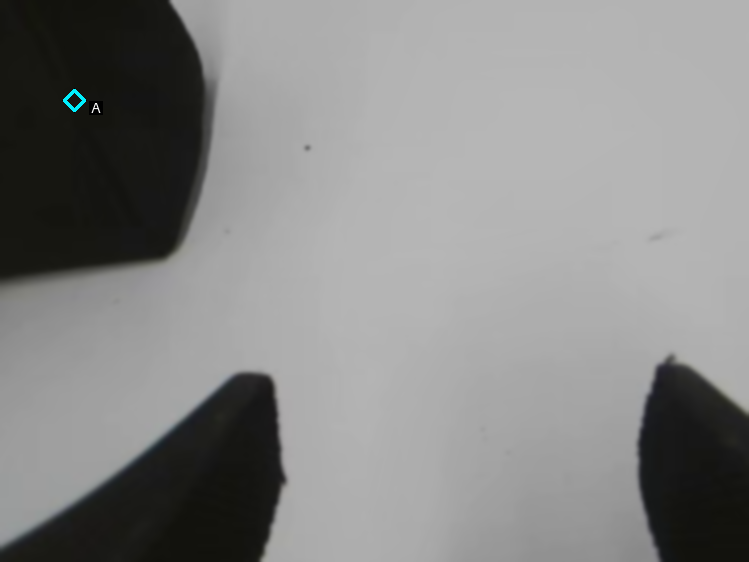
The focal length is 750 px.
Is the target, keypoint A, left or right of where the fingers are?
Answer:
Left.
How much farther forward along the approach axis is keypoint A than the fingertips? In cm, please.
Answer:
About 25.7 cm.
